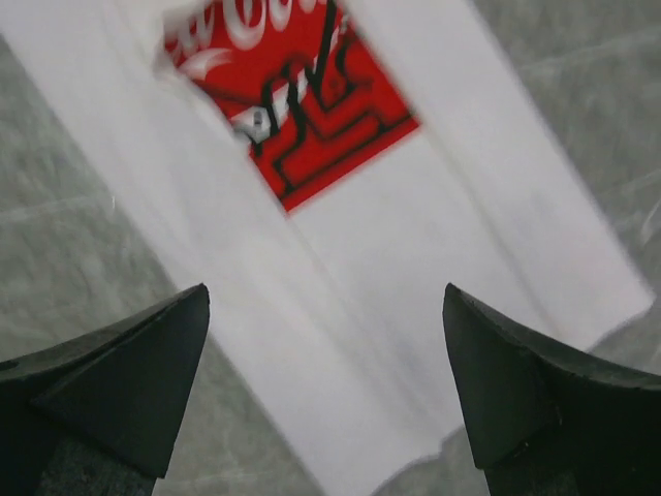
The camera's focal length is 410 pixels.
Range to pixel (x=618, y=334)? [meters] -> 0.338
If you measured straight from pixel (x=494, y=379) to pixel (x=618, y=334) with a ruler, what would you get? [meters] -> 0.311
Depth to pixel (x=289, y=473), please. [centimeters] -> 31.9
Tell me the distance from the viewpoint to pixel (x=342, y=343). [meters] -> 0.315
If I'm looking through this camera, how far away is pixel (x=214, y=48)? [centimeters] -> 28.9
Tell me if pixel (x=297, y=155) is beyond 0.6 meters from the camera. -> No
